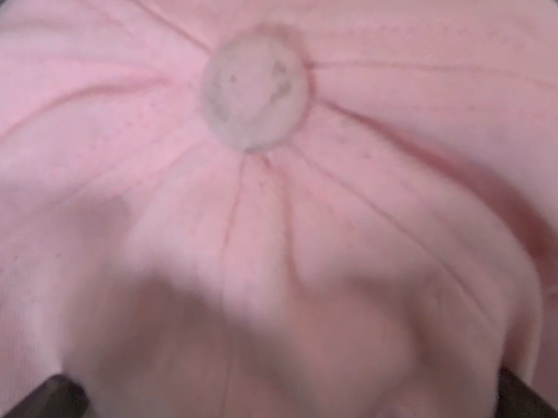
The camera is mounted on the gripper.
[request] Is the camera more than 20 cm away from the pink crown located at (252, 86)? Reply YES or NO.
[reply] NO
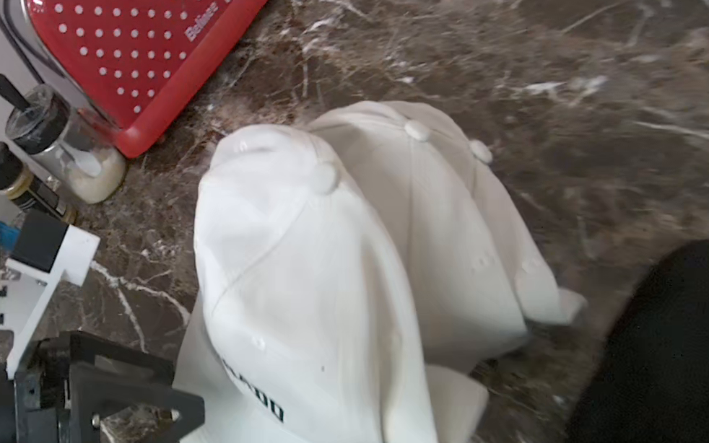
[request] Is the camera more than 10 cm away from pixel (51, 353)? Reply YES or NO.
[reply] YES
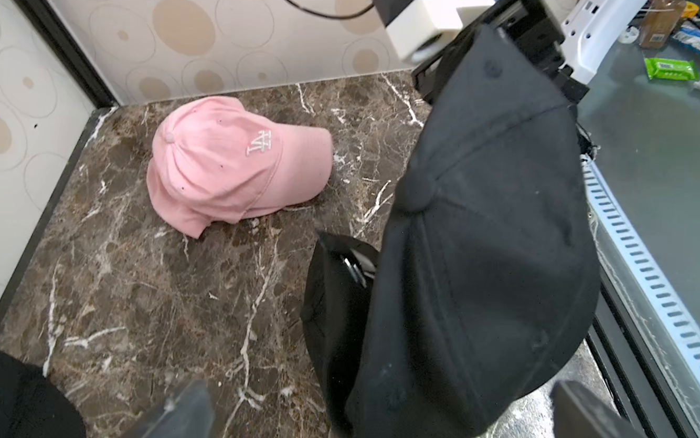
[request] Is the camera more than 25 cm away from pixel (5, 68)? Reply YES or NO.
[reply] YES
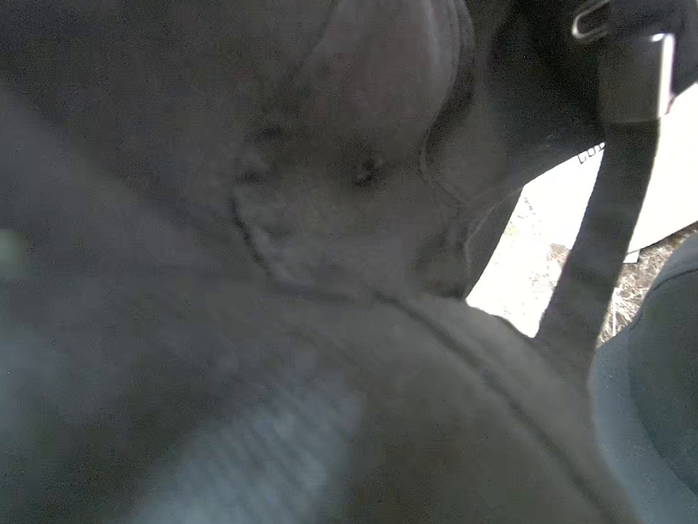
[request] Is the camera more than 40 cm away from pixel (613, 303)? Reply YES or NO.
[reply] NO
